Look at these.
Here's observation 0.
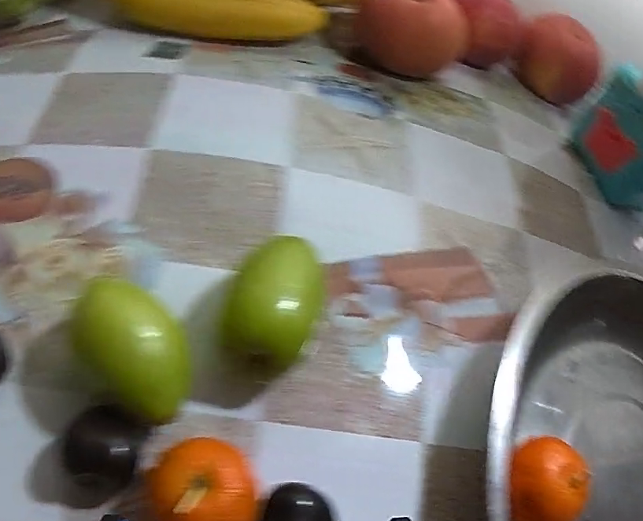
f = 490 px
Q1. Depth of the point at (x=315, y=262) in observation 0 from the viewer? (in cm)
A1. 17.7

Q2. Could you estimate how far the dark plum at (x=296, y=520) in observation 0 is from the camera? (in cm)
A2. 13.4

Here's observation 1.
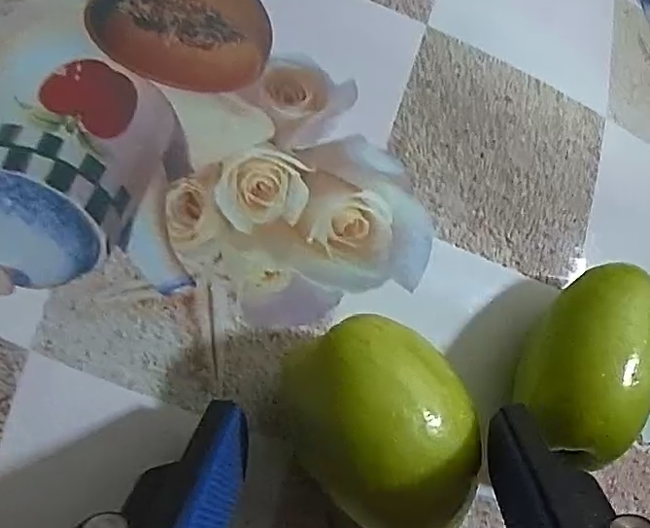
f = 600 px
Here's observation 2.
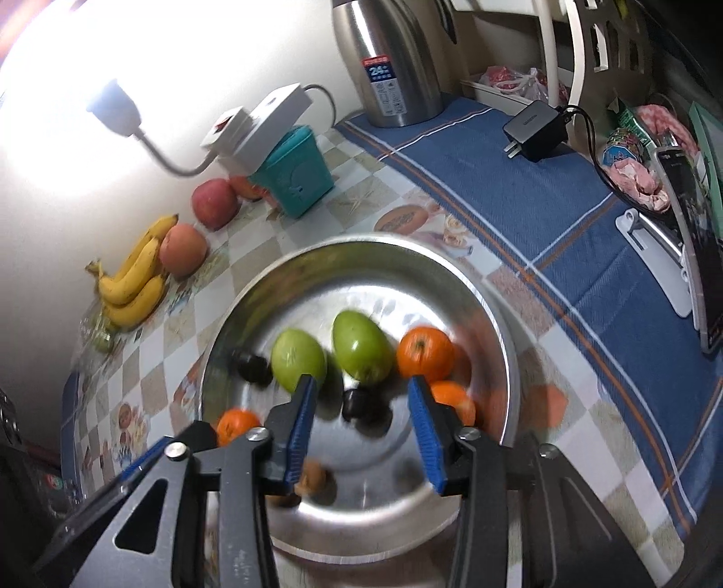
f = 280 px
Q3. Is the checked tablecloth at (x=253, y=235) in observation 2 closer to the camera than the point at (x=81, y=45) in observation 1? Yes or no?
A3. no

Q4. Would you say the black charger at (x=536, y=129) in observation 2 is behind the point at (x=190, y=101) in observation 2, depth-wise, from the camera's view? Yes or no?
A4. no

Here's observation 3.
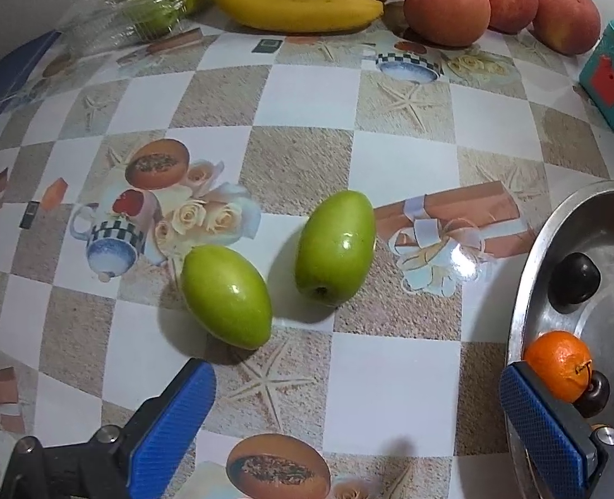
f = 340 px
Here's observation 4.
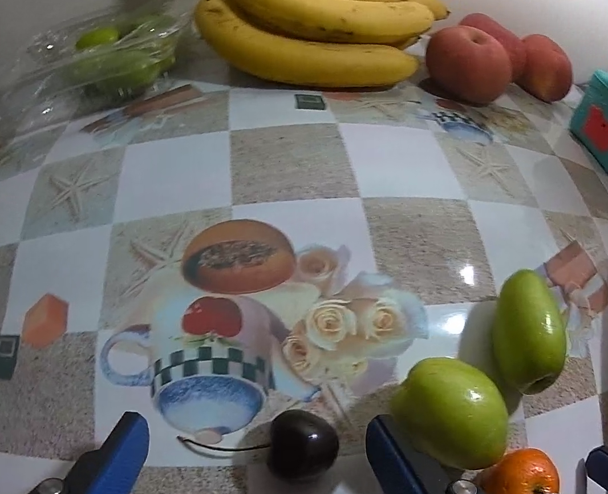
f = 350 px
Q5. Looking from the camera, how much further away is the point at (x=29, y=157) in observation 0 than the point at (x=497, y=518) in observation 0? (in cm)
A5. 6.8

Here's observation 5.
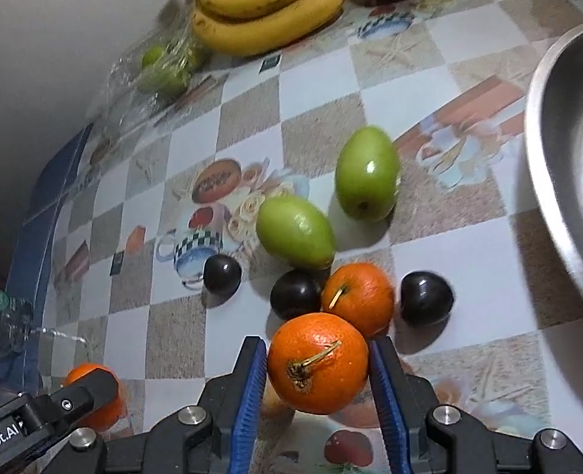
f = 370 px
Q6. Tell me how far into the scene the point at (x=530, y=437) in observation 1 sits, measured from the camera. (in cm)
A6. 9.9

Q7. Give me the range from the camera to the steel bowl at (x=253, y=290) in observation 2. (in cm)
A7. 22.4

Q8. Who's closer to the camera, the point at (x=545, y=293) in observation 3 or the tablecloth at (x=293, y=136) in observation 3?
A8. point at (x=545, y=293) in observation 3

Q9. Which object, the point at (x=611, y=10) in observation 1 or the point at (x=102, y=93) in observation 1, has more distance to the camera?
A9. point at (x=611, y=10) in observation 1

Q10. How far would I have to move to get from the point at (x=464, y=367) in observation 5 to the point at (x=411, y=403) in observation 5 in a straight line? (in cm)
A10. 9.3

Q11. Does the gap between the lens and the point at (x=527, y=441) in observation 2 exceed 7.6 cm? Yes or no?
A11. yes

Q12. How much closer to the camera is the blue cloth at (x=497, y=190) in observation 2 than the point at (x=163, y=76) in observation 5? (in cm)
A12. 14.7

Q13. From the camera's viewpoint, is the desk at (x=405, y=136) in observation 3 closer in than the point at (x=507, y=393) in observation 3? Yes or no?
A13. no

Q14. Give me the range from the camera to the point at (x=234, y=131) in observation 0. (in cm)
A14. 23.8

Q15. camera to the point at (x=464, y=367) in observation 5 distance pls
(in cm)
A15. 14.9

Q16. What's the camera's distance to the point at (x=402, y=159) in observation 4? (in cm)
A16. 20.3

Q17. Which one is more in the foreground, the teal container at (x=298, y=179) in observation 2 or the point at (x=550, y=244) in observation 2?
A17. point at (x=550, y=244) in observation 2

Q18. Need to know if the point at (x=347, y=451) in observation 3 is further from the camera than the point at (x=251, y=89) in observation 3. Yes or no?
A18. no

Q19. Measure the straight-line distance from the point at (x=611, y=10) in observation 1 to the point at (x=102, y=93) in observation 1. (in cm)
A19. 17.6

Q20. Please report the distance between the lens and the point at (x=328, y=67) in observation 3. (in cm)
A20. 22.8

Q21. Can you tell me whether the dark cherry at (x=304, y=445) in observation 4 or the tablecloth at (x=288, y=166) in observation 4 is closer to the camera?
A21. dark cherry

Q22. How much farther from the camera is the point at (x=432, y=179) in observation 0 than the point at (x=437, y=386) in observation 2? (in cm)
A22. 11.1

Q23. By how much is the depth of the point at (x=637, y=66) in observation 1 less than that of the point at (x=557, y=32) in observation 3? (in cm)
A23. 3.0

